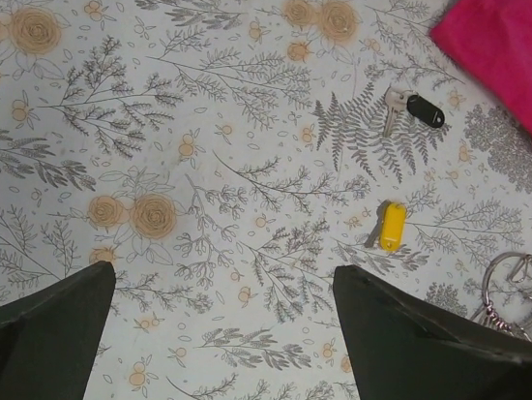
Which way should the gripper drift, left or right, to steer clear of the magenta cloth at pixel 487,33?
left
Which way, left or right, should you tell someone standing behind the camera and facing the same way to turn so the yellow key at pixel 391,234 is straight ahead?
right
